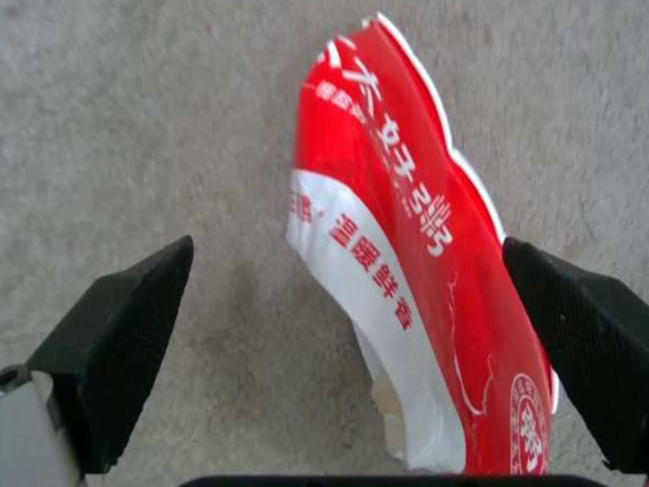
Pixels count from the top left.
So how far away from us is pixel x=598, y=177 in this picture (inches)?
7 inches
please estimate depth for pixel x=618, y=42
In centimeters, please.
18 centimeters
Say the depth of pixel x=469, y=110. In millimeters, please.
170 millimeters
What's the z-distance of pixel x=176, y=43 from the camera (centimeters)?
15 centimeters
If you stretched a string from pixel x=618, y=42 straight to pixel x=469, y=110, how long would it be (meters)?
0.09 meters
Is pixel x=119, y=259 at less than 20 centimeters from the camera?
Yes
